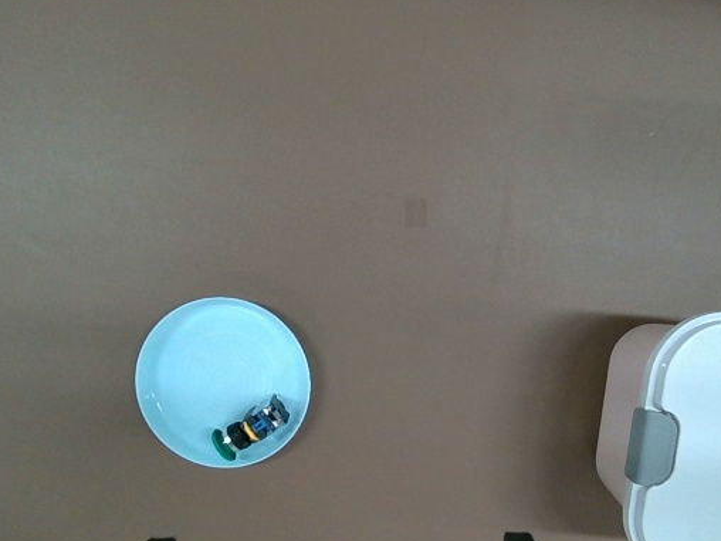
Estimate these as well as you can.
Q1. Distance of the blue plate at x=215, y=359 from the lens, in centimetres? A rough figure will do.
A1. around 59 cm

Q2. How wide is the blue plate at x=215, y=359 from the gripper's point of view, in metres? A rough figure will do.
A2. around 0.19 m

